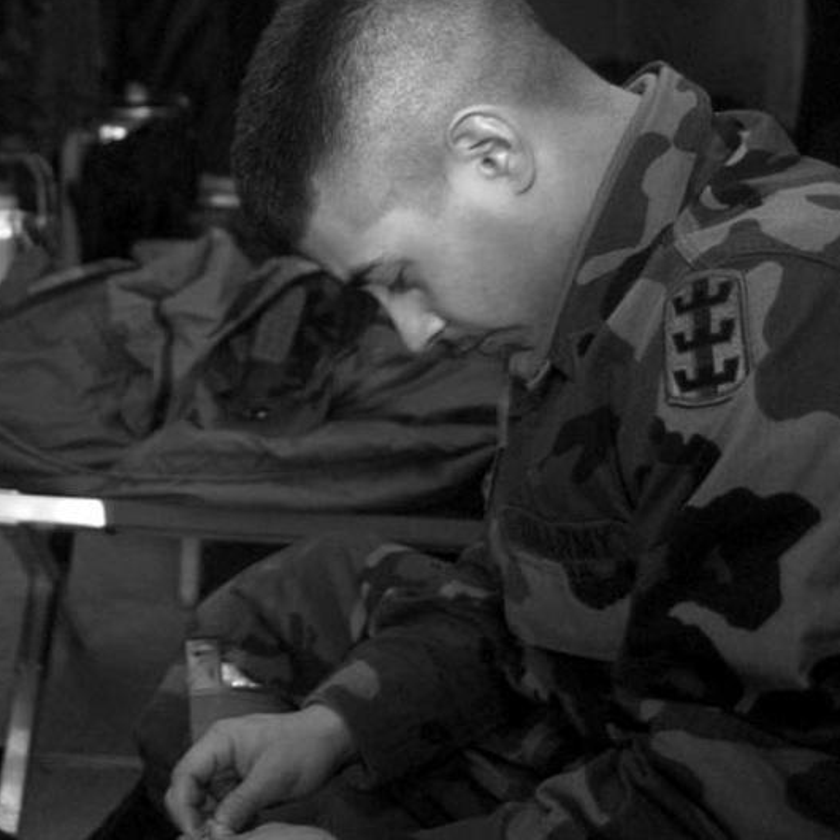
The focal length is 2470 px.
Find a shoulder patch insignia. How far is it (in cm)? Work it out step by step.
Pixel: (706, 338)
Endpoints: (698, 404), (712, 271)
Size in the image = √((712 - 698)² + (404 - 271)²) = 134 px
True size ≈ 7.8 cm
Depth = focal length × true size / size in the image = 2470 × 7.8 / 134 = 143.8 cm
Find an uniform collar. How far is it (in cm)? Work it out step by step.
Pixel: (631, 210)
Endpoints: (533, 384), (694, 86)
Size in the image = √((694 - 533)² + (384 - 86)²) = 339 px
True size ≈ 21.6 cm
Depth = focal length × true size / size in the image = 2470 × 21.6 / 339 = 157.4 cm
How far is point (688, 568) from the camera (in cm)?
144.8
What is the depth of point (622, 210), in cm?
157.0
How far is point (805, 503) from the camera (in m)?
1.403
